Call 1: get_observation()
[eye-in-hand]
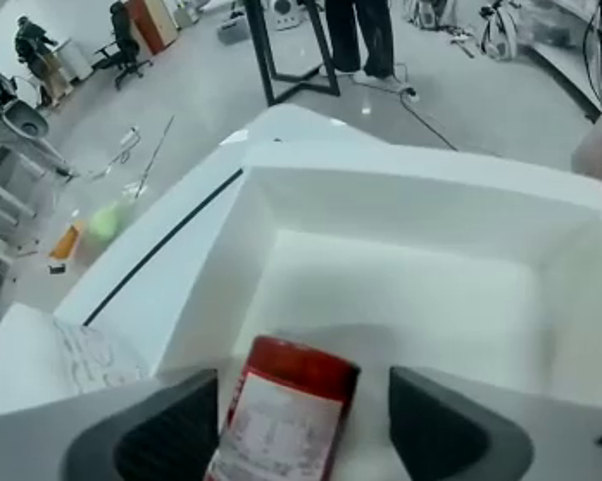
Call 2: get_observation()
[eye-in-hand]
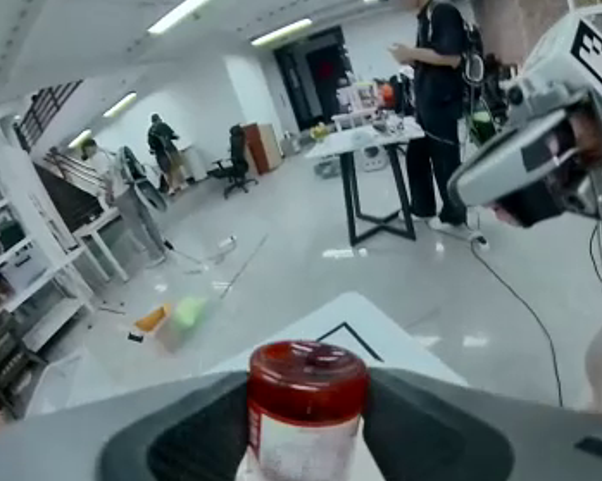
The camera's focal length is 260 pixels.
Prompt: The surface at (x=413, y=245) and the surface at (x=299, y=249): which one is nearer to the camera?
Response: the surface at (x=413, y=245)

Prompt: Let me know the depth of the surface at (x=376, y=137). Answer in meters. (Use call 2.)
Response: 1.41 m

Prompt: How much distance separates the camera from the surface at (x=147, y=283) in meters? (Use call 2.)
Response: 2.42 m

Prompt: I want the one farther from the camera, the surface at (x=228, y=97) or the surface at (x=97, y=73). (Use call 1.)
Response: the surface at (x=97, y=73)

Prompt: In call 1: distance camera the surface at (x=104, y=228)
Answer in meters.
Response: 1.29 m

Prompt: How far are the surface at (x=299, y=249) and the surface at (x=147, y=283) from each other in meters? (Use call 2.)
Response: 1.63 m

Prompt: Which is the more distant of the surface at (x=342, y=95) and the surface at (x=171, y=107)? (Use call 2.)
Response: the surface at (x=171, y=107)

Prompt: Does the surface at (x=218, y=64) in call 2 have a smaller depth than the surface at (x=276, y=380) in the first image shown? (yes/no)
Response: no

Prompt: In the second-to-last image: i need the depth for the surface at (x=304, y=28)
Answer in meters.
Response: 2.37 m

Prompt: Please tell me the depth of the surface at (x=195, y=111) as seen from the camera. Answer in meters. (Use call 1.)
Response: 1.91 m

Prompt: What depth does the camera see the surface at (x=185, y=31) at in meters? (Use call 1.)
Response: 3.70 m

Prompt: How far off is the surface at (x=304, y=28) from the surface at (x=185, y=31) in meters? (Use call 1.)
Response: 2.87 m

